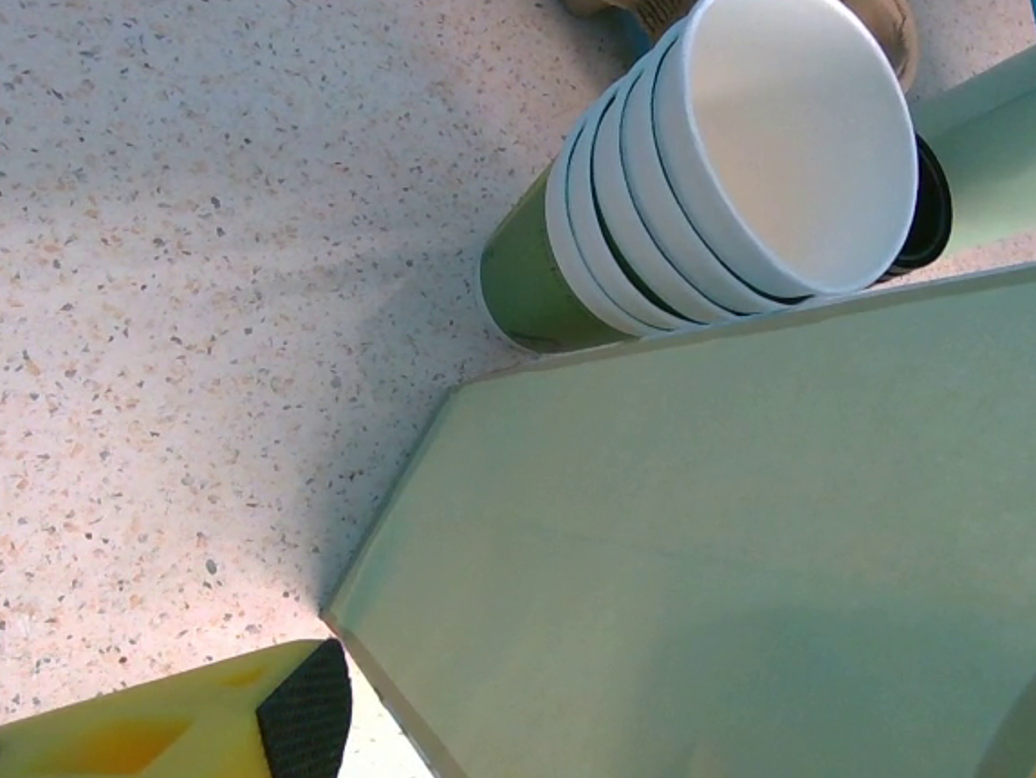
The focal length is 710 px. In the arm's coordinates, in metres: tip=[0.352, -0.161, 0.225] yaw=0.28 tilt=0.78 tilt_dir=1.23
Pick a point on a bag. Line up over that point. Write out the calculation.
Bag: pixel (742, 529)
Spot straight below the gripper: (306, 570)
Error right in the picture: about 0.027 m
Error up in the picture: about 0.019 m
Picture right, in the arm's axes = (cos(yaw), sin(yaw)) = (cos(0.28), sin(0.28)) = (0.961, 0.276)
Picture up, in the arm's axes = (-sin(yaw), cos(yaw)) = (-0.276, 0.961)
Move = error right * picture right + error up * picture up = 0.027 * (0.961, 0.276) + 0.019 * (-0.276, 0.961) = (0.021, 0.026) m
Goal = tip + move = (0.352, -0.161) + (0.021, 0.026) = (0.373, -0.135) m
Length of the move = sqrt(0.021^2 + 0.026^2) = 0.033 m
Lined up to begin with (within 0.02 m)? 0.033 >= 0.02, so no
